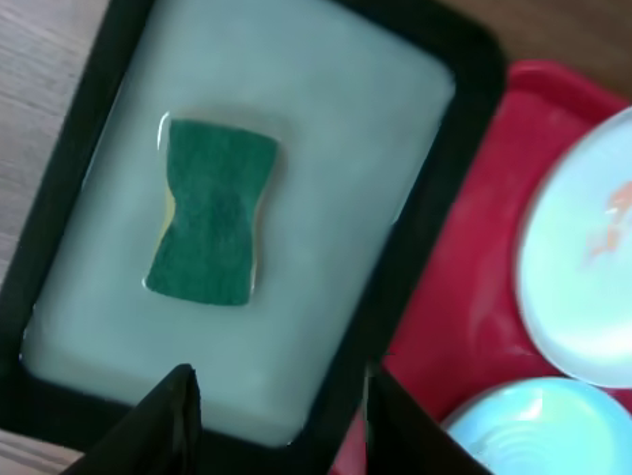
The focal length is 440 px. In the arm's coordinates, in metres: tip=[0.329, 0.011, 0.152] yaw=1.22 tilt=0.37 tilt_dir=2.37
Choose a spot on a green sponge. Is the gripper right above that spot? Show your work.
Green sponge: at (219, 155)
Spot straight below the gripper: (239, 265)
Offset right in the image ≈ -0.010 m
Offset up in the image ≈ 0.055 m
Image right, in the arm's axes = (cos(yaw), sin(yaw)) = (cos(1.22), sin(1.22)) = (0.344, 0.939)
Image up, in the arm's axes = (-sin(yaw), cos(yaw)) = (-0.939, 0.344)
Move = offset right · image right + offset up · image up = -0.010 · (0.344, 0.939) + 0.055 · (-0.939, 0.344) = (-0.055, 0.010) m
Goal = tip + move = (0.329, 0.011) + (-0.055, 0.010) = (0.274, 0.021) m
Length of the move = √((-0.055)² + 0.010²) = 0.056 m
Lined up (within 0.02 m)? 0.056 ≥ 0.02, so no
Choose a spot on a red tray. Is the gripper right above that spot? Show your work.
Red tray: at (464, 351)
Spot straight below the gripper: (239, 265)
Offset right in the image ≈ 0.148 m
Offset up in the image ≈ -0.066 m
Image right, in the arm's axes = (cos(yaw), sin(yaw)) = (cos(1.22), sin(1.22)) = (0.344, 0.939)
Image up, in the arm's axes = (-sin(yaw), cos(yaw)) = (-0.939, 0.344)
Move = offset right · image right + offset up · image up = 0.148 · (0.344, 0.939) + (-0.066) · (-0.939, 0.344) = (0.113, 0.116) m
Goal = tip + move = (0.329, 0.011) + (0.113, 0.116) = (0.442, 0.127) m
Length of the move = √(0.113² + 0.116²) = 0.162 m
Lined up (within 0.02 m)? 0.162 ≥ 0.02, so no
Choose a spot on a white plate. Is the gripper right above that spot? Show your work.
White plate: at (617, 244)
Spot straight below the gripper: (239, 265)
Offset right in the image ≈ 0.249 m
Offset up in the image ≈ 0.004 m
Image right, in the arm's axes = (cos(yaw), sin(yaw)) = (cos(1.22), sin(1.22)) = (0.344, 0.939)
Image up, in the arm's axes = (-sin(yaw), cos(yaw)) = (-0.939, 0.344)
Move = offset right · image right + offset up · image up = 0.249 · (0.344, 0.939) + 0.004 · (-0.939, 0.344) = (0.082, 0.235) m
Goal = tip + move = (0.329, 0.011) + (0.082, 0.235) = (0.411, 0.246) m
Length of the move = √(0.082² + 0.235²) = 0.249 m
Lined up (within 0.02 m)? 0.249 ≥ 0.02, so no
